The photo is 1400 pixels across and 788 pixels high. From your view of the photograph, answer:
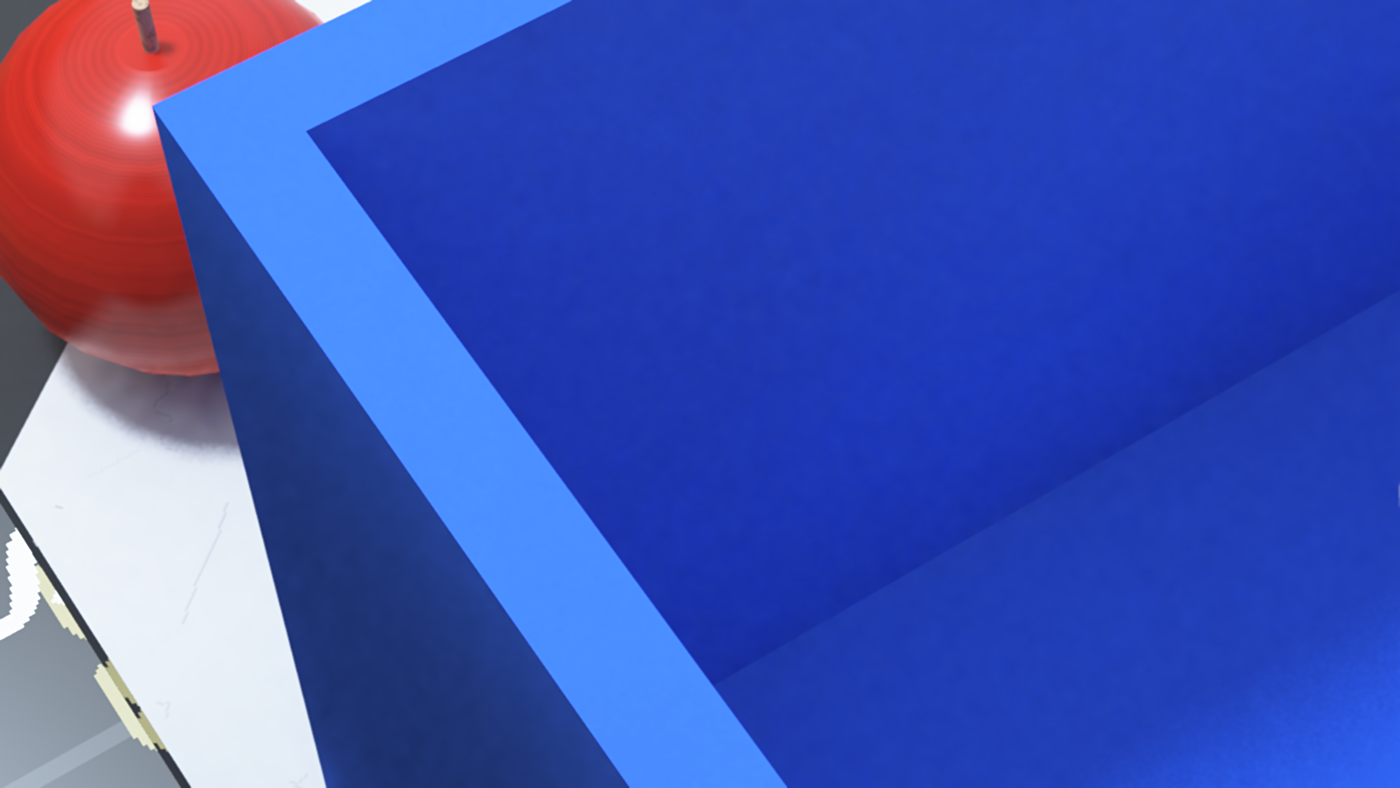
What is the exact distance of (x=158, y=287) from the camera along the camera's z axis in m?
0.462

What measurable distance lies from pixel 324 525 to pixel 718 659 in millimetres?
128

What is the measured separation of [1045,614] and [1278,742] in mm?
40

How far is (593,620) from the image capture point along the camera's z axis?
282 mm

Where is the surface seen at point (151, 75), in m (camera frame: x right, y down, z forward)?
(-0.082, -0.048, 0.461)

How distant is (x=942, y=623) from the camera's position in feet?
1.549

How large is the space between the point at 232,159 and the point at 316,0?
241 mm

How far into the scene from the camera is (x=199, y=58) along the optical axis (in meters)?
0.463

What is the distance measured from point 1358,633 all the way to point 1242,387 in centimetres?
4.7

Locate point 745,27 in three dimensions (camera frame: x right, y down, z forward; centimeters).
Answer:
(0.5, -4.1, 34.5)

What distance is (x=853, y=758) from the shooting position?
1.508 feet

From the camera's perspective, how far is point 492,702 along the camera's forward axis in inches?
12.14

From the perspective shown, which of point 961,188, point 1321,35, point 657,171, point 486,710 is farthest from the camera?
point 1321,35

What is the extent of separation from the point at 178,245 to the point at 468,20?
0.149 meters

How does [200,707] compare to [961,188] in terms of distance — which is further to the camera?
[200,707]

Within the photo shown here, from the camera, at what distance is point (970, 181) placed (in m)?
0.399

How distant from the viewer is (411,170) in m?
0.329

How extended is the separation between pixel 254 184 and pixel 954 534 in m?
0.191

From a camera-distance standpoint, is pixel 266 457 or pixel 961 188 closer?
pixel 266 457

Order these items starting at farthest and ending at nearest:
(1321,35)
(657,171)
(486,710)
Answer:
1. (1321,35)
2. (657,171)
3. (486,710)

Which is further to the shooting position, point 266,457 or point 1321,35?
point 1321,35

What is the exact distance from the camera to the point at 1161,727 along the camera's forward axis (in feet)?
1.515

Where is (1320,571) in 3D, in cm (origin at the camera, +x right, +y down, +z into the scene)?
(9.6, 2.7, 47.6)
